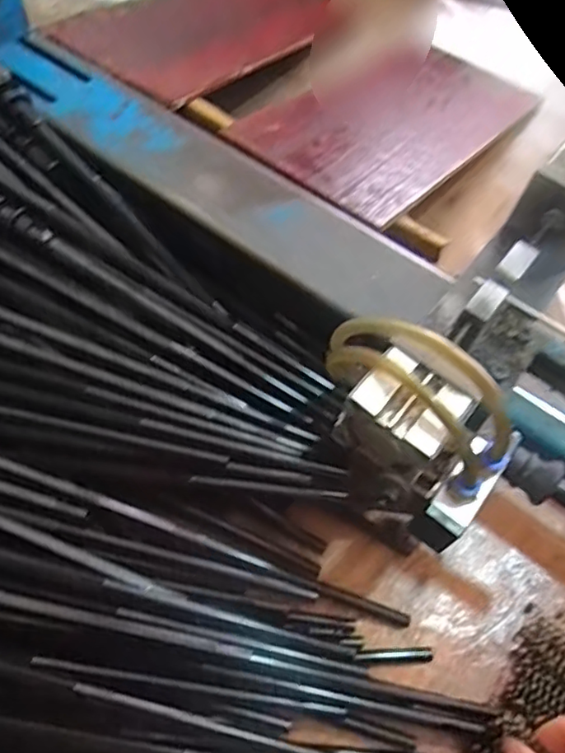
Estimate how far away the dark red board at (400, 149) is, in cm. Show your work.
Endpoints: (224, 137), (538, 98)
Actual size ≈ 31.2 cm
Size in the image = √((538 − 224)² + (137 − 98)²) = 316 px
Focal length ≈ 590 px
Depth = focal length × actual size ÷ size in the image = 590 × 31.2 ÷ 316 = 58.3 cm
